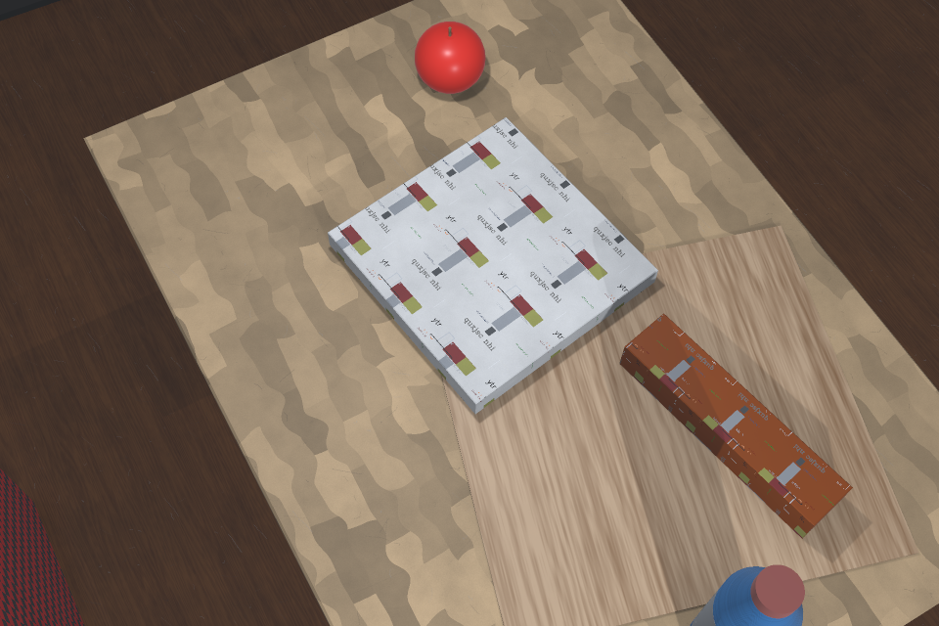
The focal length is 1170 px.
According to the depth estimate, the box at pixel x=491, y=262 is 97.7 cm from the camera.
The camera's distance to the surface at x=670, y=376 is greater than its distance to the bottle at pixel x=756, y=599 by 20.6 cm.
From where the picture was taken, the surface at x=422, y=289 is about 96.5 cm away.
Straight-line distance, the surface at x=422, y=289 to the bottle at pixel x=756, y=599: 38.4 cm.
